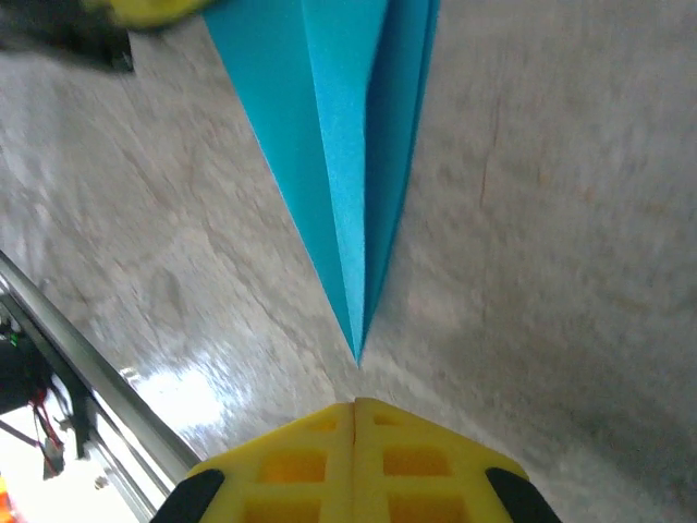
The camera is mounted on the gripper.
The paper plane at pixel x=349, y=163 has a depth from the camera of 10 centimetres.
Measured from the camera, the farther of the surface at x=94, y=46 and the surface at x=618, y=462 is the surface at x=94, y=46.
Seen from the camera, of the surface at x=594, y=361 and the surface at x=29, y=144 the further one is the surface at x=29, y=144.
